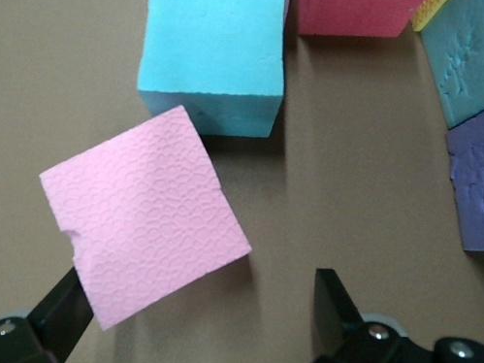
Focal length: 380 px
how wide would u say the pink block @ column 139, row 202 is
Options: 8.4 centimeters | 13.2 centimeters | 5.4 centimeters | 3.4 centimeters
5.4 centimeters
Estimate how far from the lens the pink block @ column 139, row 202 is.
Options: 26.2 centimeters | 6.5 centimeters | 13.1 centimeters
13.1 centimeters
Estimate the real-world distance between the pink block @ column 139, row 202 and the light-blue block @ column 211, row 58.
Options: 12.5 centimeters | 6.2 centimeters | 3.1 centimeters | 25.0 centimeters
6.2 centimeters
